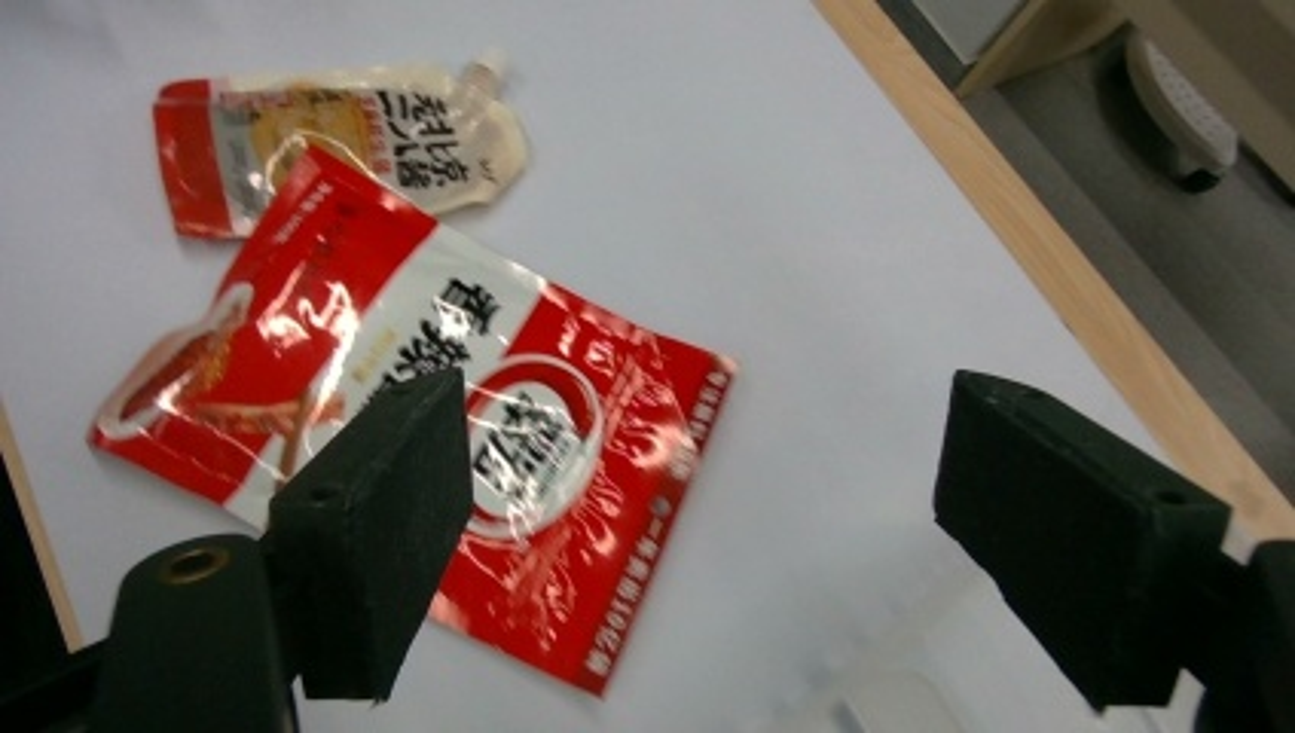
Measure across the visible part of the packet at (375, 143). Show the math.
Real span ≈ 16.3 cm
Endpoints: (161, 163), (520, 130)
Span in pixels = sqrt((520 - 161)^2 + (163 - 130)^2) = 361 px
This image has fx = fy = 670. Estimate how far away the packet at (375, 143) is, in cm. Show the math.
Depth = focal length * real span / span in pixels = 670 * 16.3 / 361 = 30.3 cm
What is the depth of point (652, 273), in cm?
34.4
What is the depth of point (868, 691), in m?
0.286
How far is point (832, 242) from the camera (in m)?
0.384
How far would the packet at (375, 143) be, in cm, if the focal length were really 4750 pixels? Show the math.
Depth = focal length * real span / span in pixels = 4750 * 16.3 / 361 = 214.5 cm
